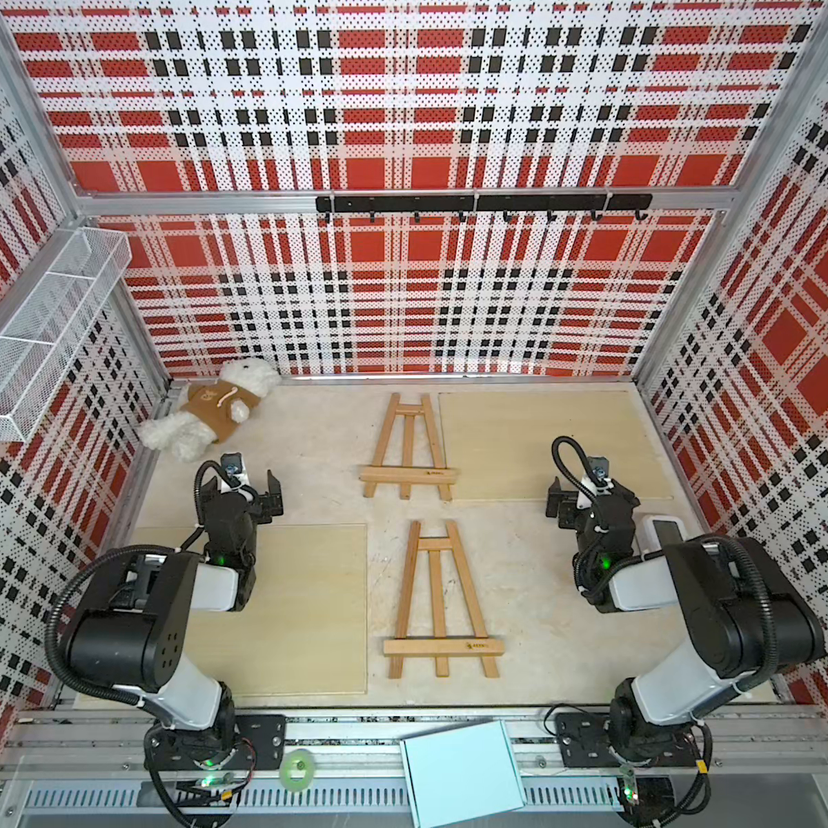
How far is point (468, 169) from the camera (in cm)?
89.2
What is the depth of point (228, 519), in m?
0.71
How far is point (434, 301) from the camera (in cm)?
113.4
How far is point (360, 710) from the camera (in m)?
0.78
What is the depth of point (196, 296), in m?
1.10
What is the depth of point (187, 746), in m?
0.68
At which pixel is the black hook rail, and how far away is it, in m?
(506, 203), 0.901 m
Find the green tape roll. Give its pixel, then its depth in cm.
(303, 755), 74.1 cm
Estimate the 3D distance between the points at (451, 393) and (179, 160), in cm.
72.6
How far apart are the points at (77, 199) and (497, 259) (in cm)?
79.1
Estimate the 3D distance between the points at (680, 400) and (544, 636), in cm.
63.8
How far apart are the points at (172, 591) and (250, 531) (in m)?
0.27
